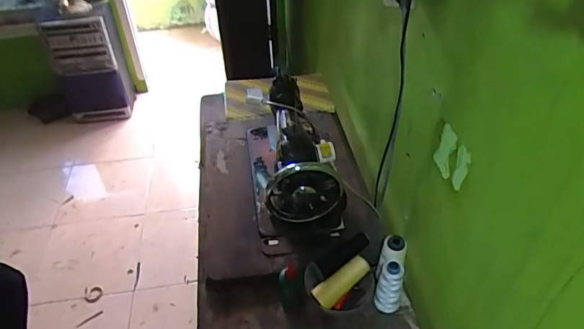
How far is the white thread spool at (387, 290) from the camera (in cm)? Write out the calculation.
Opposite edges: (394, 261), (385, 313)
Physical size ≈ 9.4 cm
Apparent size = √((394 - 385)² + (313 - 261)²) = 53 px
Focal length ≈ 440 px
Depth = focal length · physical size / apparent size = 440 · 9.4 / 53 = 78.0 cm
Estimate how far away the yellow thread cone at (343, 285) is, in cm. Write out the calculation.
Opposite edges: (318, 302), (365, 260)
Physical size ≈ 11.5 cm
Apparent size = √((365 - 318)² + (302 - 260)²) = 63 px
Depth = focal length · physical size / apparent size = 440 · 11.5 / 63 = 80.3 cm
